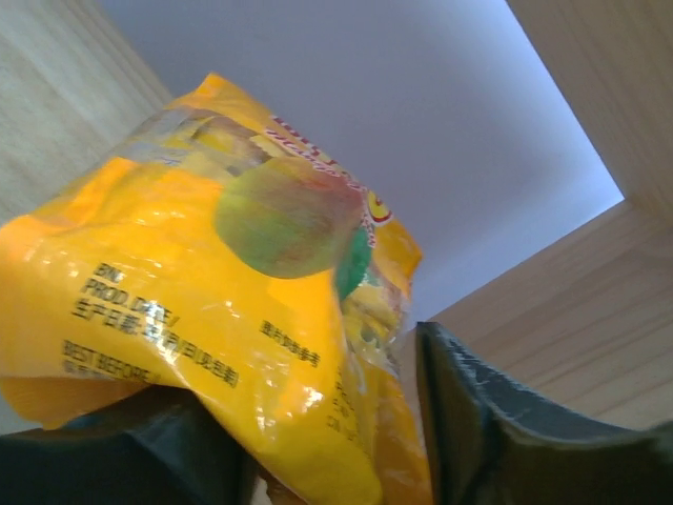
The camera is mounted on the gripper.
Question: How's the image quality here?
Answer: It's a bit soft and grainy, with bright glare spots on the shiny plastic.

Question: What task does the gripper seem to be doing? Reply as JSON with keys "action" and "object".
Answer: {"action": "grasping or holding", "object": "shiny yellow-orange plastic packet"}

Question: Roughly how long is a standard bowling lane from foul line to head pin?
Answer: About 18 m (60 ft)

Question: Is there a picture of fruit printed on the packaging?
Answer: Yes, there is.

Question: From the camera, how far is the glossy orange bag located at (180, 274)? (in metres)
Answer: 0.091

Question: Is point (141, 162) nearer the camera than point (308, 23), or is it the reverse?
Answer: point (141, 162)

